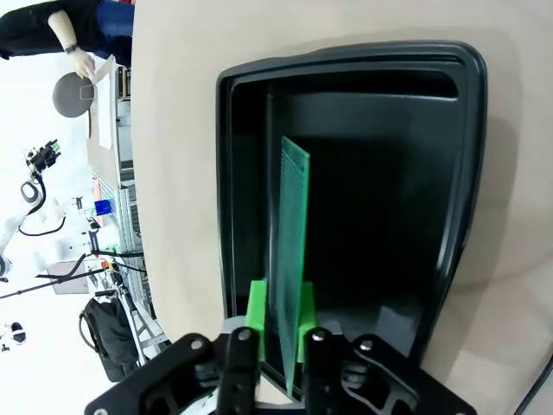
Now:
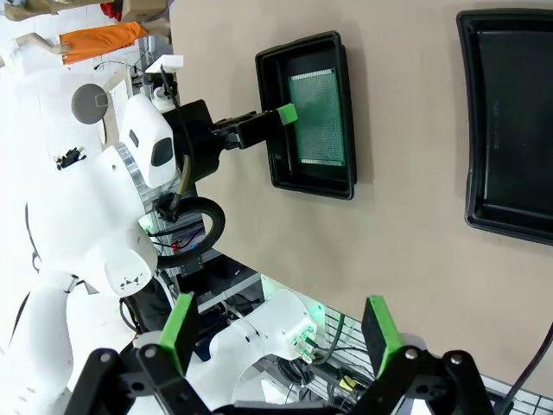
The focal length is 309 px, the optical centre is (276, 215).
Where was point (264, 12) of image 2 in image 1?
out of view
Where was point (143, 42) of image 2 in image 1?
hidden
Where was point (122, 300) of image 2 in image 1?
[82, 315]
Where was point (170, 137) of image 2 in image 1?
out of view
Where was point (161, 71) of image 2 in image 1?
out of view
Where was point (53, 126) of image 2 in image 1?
[42, 110]
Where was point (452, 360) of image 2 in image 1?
on the gripper
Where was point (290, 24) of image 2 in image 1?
[312, 9]
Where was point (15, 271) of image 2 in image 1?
out of view
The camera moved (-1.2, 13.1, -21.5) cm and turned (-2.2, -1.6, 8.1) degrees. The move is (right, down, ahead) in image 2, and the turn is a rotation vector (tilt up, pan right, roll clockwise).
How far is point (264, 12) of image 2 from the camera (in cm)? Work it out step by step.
Same point in image 1: out of view, so can't triangulate
Depth by eye: about 37.3 cm
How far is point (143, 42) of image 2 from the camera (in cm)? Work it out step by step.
Same point in image 1: hidden, so can't triangulate
Depth by eye: about 262.8 cm
